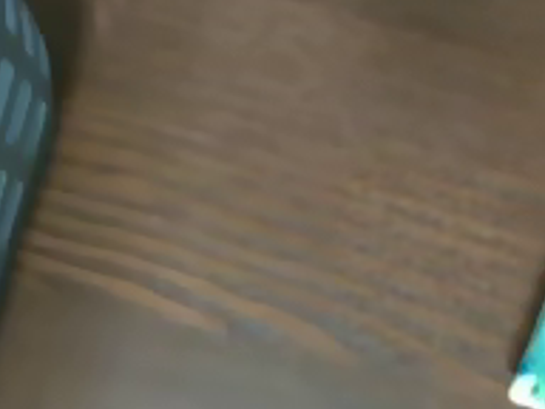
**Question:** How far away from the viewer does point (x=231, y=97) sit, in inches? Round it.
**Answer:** 16 inches

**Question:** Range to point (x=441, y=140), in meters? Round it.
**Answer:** 0.39 meters

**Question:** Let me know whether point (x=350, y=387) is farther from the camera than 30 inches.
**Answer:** No

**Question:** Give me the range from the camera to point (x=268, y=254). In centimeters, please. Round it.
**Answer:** 39 centimeters

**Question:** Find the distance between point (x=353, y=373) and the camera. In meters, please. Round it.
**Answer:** 0.37 meters

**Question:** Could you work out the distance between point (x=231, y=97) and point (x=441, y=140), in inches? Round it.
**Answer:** 4 inches

